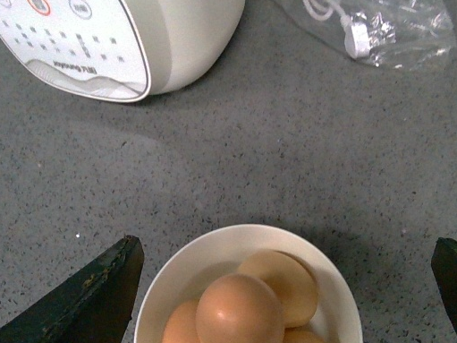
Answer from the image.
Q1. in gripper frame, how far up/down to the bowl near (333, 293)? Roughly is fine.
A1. down by 9 cm

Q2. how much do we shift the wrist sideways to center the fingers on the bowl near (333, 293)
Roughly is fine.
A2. right by 4 cm

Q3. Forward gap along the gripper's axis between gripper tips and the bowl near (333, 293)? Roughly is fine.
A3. approx. 6 cm

